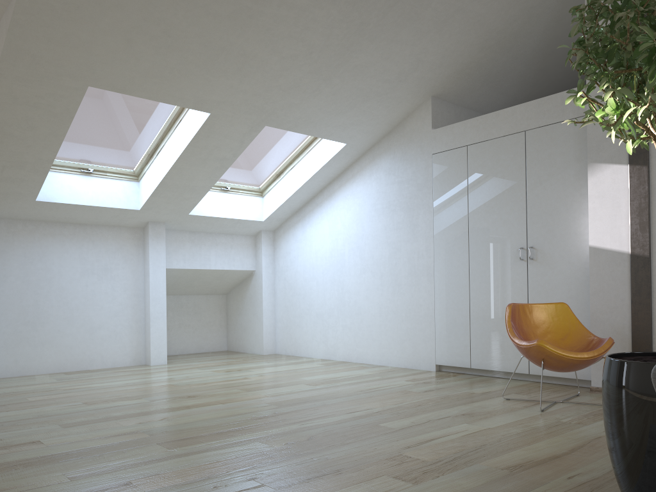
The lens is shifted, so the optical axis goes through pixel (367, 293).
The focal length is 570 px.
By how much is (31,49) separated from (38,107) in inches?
25.6

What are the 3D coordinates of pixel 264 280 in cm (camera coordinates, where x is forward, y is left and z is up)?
(784, 142, 18)

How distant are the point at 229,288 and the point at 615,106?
6.99m

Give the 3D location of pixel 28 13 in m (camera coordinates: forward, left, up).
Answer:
(3.75, 2.24, 1.85)

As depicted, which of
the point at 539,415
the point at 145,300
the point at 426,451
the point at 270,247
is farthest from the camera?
the point at 270,247

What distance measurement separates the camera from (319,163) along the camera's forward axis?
6.68 meters

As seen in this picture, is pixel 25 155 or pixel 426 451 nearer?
pixel 426 451

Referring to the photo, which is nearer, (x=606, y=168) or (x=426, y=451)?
(x=426, y=451)

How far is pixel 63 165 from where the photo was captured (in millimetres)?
5922

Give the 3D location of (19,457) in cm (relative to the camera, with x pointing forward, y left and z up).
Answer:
(288, 176, -83)

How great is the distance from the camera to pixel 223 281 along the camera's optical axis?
802cm

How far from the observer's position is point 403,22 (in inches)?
187

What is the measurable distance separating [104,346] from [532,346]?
16.3 feet

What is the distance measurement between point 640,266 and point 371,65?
2896mm

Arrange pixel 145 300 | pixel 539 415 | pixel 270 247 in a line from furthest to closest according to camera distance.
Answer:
pixel 270 247
pixel 145 300
pixel 539 415

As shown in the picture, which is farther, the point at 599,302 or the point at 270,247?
the point at 270,247

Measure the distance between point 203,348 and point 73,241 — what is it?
8.38 feet

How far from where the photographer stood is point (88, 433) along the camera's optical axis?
338 cm

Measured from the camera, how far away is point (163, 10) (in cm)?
402

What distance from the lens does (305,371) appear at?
19.7 ft

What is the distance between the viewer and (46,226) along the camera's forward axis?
6.18 m

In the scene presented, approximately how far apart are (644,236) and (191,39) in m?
3.70

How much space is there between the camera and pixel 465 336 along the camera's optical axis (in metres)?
5.59
